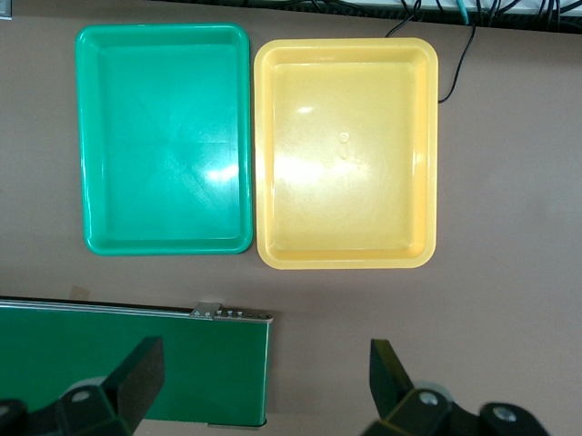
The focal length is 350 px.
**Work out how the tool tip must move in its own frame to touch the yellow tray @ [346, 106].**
9.6 cm to the right; 18.7 cm up; 39.3 cm forward

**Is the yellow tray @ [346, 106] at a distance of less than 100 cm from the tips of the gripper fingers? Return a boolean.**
true

